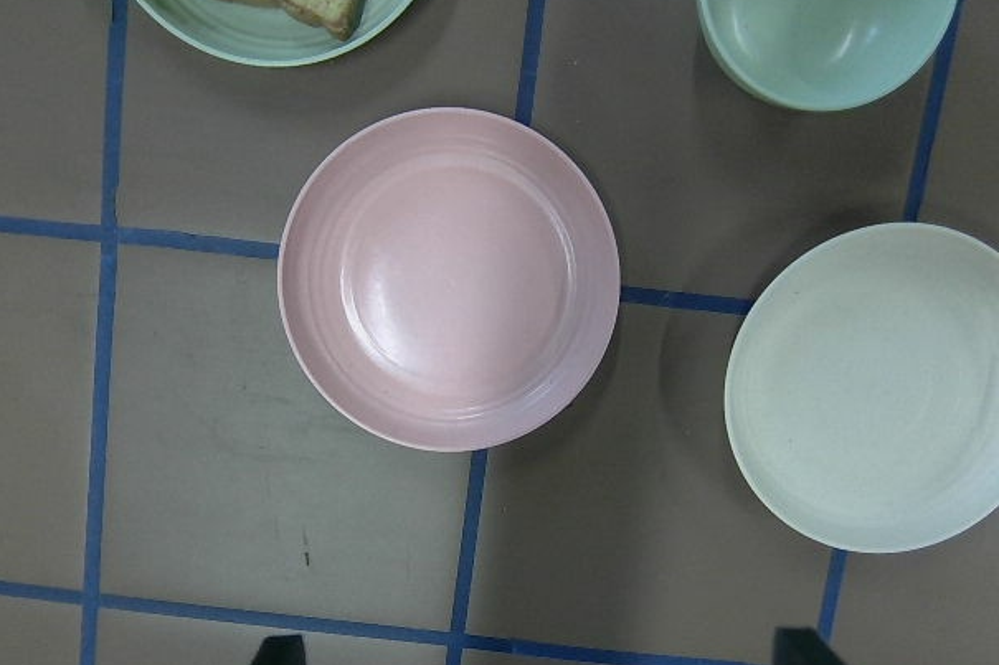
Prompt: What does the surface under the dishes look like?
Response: It is a plain grey-brown surface marked with a grid of blue lines that look like tape.

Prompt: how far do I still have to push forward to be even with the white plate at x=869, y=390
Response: 319 mm

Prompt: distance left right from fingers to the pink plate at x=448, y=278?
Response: 29 mm left

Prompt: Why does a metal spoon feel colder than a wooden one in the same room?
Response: Metal conducts heat away from your hand faster than wood does.

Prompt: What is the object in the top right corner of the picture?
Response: It is a light green bowl, partly cut off by the top edge.

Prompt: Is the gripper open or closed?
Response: The gripper looks open, with its two dark fingertips far apart at the bottom edge.

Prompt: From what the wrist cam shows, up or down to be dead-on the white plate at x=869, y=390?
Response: up

